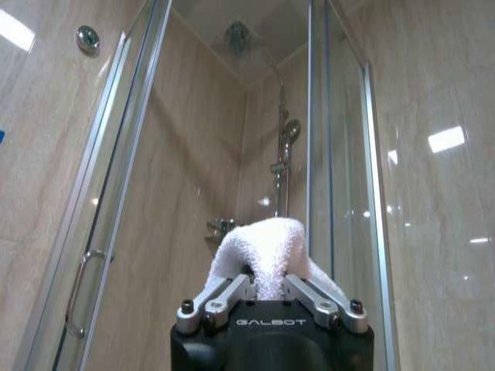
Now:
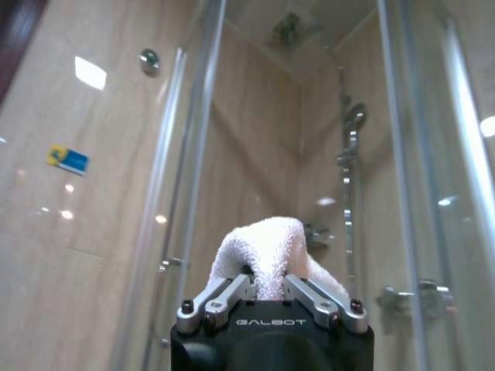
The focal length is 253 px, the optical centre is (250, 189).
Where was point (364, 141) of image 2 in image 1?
[295, 154]
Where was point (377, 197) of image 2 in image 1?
[301, 206]
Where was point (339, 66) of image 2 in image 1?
[281, 82]
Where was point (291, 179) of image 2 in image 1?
[230, 180]
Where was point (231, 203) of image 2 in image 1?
[168, 197]
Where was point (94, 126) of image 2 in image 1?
[14, 98]
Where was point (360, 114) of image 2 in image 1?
[294, 130]
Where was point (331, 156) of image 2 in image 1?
[268, 163]
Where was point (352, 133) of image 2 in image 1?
[286, 145]
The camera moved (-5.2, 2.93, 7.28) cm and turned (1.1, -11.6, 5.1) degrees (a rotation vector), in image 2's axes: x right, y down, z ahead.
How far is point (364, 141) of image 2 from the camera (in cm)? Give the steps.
Same point in image 1: (295, 154)
Lens distortion: small, but non-square pixels can throw off triangulation
Depth ≈ 127.5 cm
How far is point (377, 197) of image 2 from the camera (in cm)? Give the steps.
Same point in image 1: (301, 206)
Lens distortion: small
With the camera's turn undone = (301, 206) rotated by (-1.1, 11.6, -5.1) degrees = (359, 205)
Shift in x = 359 - 377 = -18 px
Pixels from centre = 359 - 250 = 109 px
Depth = (focal length × move right - pixels from centre × move ahead) / shift = (253 × (-5.2) - 109 × 7.28) / (-18) = (-1315.6 - 793.52) / (-18) = -2109.12 / (-18) = 117.2 cm
